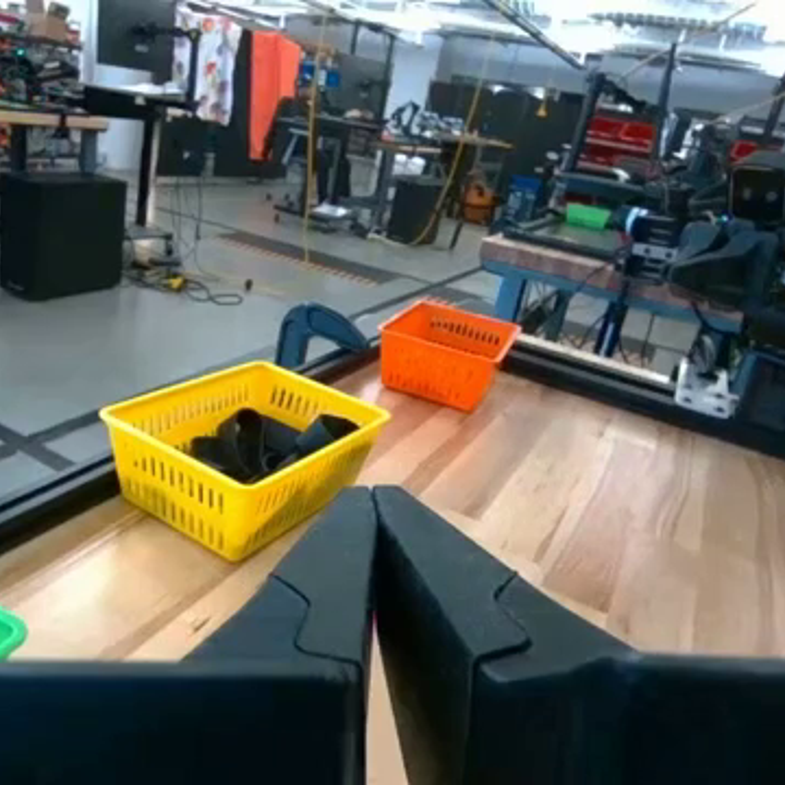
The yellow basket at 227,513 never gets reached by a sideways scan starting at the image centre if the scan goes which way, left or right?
right
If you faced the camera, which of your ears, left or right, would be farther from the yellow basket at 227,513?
left
